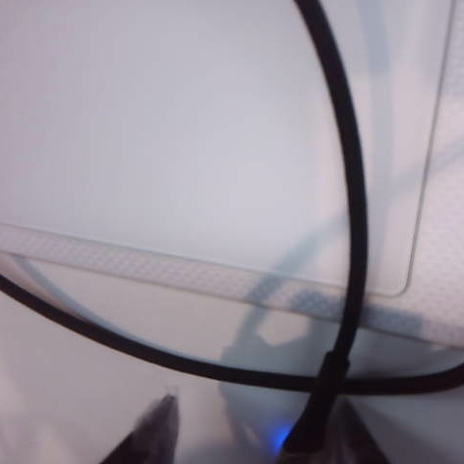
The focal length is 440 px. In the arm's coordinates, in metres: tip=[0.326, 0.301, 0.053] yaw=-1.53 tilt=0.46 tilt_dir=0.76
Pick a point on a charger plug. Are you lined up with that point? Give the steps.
Charger plug: at (315, 420)
Spot straight below the gripper: (275, 375)
Gap right in the picture ≈ 0.012 m
Gap up in the picture ≈ -0.003 m
Picture right, in the arm's axes = (cos(yaw), sin(yaw)) = (cos(-1.53), sin(-1.53)) = (0.041, -0.999)
Picture up, in the arm's axes = (-sin(yaw), cos(yaw)) = (0.999, 0.041)
Move = gap right * picture right + gap up * picture up = 0.012 * (0.041, -0.999) + (-0.003) * (0.999, 0.041) = (-0.003, -0.012) m
Goal = tip + move = (0.326, 0.301) + (-0.003, -0.012) = (0.323, 0.289) m
Length of the move = sqrt((-0.003)^2 + (-0.012)^2) = 0.012 m
Lined up (within 0.02 m)? 0.012 < 0.02, so yes
